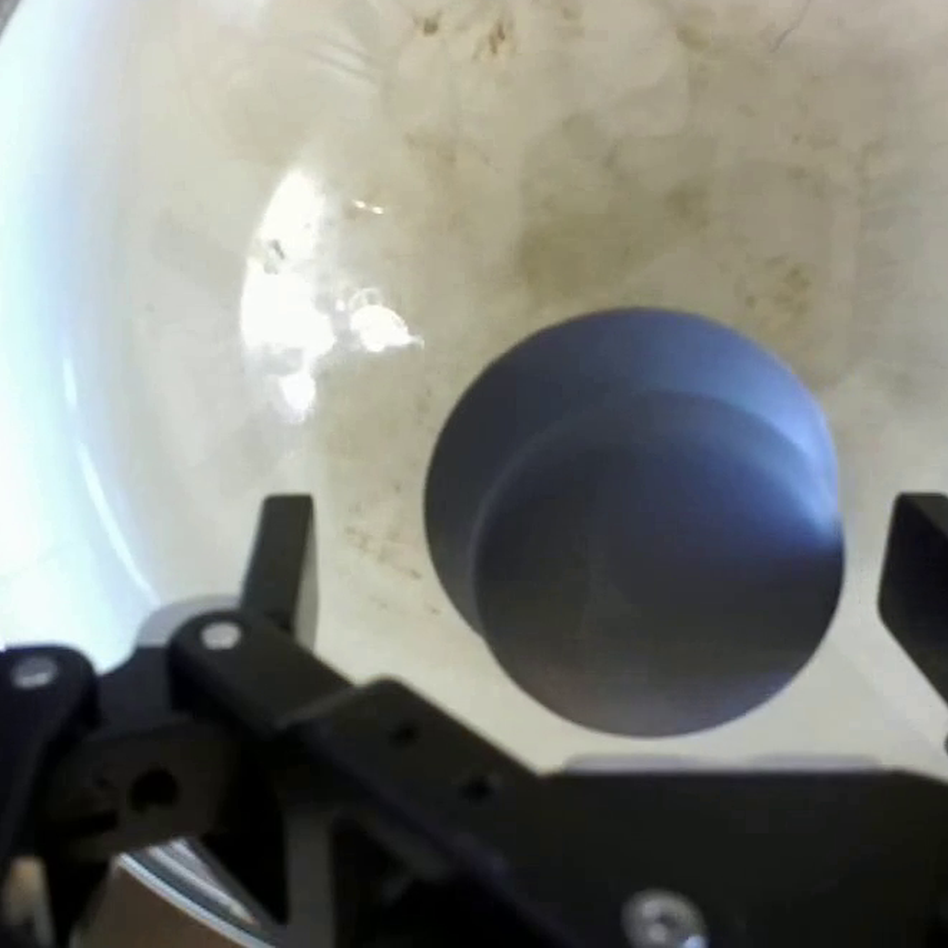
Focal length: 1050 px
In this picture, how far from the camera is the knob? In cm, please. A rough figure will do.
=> 15 cm
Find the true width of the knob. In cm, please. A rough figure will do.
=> 6 cm
